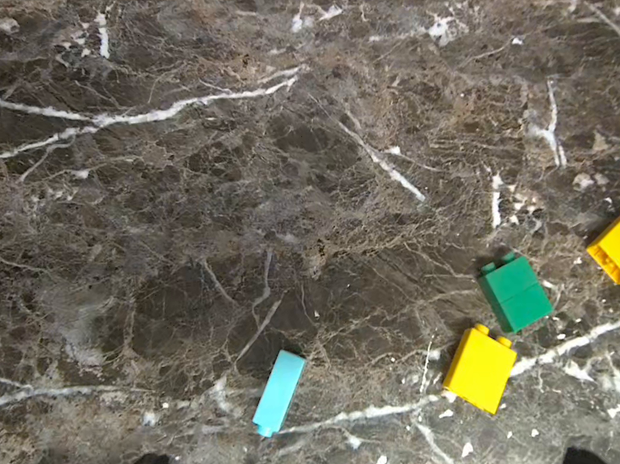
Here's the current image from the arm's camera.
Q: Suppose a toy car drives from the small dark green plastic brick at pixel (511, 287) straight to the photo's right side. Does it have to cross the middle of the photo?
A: No.
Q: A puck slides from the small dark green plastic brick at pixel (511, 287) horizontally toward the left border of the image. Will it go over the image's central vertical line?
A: Yes.
